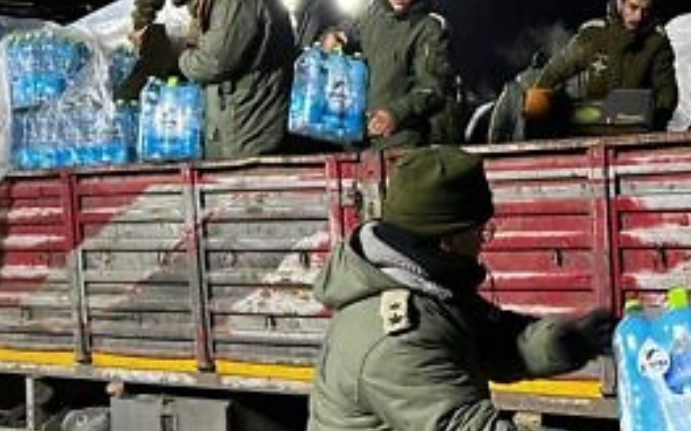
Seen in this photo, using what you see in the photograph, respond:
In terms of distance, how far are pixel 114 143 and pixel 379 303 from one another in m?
4.12

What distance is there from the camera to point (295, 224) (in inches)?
210

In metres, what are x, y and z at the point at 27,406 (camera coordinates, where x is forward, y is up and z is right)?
(6.74, -0.96, -1.59)

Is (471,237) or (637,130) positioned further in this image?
(637,130)

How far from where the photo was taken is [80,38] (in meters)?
6.91

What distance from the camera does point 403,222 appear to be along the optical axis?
2.95m

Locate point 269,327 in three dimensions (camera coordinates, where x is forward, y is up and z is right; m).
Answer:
(5.48, -0.47, -0.31)

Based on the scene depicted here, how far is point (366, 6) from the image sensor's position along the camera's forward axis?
6678mm

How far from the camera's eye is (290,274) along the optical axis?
17.6 feet

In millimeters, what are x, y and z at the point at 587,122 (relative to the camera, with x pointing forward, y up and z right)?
(6138, 445, 1145)

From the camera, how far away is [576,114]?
20.7ft

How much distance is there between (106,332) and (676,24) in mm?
4993

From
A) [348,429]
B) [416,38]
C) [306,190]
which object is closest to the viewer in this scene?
[348,429]

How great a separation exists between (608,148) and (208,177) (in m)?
1.95

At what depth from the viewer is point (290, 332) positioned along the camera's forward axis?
17.7 ft

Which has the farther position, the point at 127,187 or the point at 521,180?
the point at 127,187

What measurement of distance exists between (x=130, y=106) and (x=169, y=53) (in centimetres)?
39

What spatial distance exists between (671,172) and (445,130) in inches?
89.7

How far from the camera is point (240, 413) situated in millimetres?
5704

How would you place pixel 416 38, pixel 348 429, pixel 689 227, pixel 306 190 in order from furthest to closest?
1. pixel 416 38
2. pixel 306 190
3. pixel 689 227
4. pixel 348 429

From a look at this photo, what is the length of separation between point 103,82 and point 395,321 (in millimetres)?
4331

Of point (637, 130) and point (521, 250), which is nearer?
point (521, 250)

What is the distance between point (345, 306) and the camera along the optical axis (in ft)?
9.84
